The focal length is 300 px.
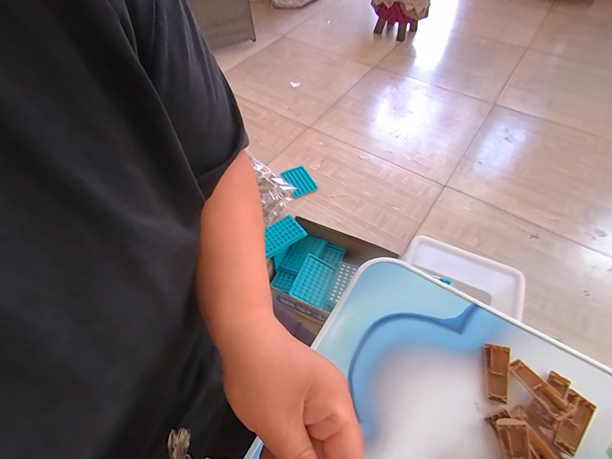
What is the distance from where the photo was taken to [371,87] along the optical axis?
151.9 cm

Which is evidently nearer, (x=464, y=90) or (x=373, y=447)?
(x=373, y=447)

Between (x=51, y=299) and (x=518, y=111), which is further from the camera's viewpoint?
(x=518, y=111)

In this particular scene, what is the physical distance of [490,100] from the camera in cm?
140.1

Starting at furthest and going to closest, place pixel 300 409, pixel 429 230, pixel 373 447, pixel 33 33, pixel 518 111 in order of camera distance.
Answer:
pixel 518 111, pixel 429 230, pixel 373 447, pixel 300 409, pixel 33 33

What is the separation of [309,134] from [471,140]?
2.187ft

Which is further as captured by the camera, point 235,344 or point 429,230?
point 429,230

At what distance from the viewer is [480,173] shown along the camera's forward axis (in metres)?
1.182

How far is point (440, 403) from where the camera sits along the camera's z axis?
27.2 centimetres

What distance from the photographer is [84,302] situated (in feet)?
0.523

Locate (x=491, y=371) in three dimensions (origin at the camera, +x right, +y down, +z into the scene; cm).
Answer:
(17.1, 13.1, 28.0)

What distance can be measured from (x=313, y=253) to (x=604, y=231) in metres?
0.964

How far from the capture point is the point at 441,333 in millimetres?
303

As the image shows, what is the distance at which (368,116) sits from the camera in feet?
4.410

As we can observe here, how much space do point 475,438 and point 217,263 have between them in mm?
260

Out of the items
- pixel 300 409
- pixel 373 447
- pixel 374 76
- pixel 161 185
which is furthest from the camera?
pixel 374 76

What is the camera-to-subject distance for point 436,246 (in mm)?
845

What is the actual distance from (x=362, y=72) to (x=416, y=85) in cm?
29.3

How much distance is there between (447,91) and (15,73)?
1.692 meters

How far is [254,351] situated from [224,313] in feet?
0.113

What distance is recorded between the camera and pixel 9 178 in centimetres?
13.2

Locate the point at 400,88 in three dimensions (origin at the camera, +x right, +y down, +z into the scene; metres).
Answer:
(0.453, -0.676, 1.453)

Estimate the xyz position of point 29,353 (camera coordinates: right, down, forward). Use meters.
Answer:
(-0.130, 0.058, 0.143)
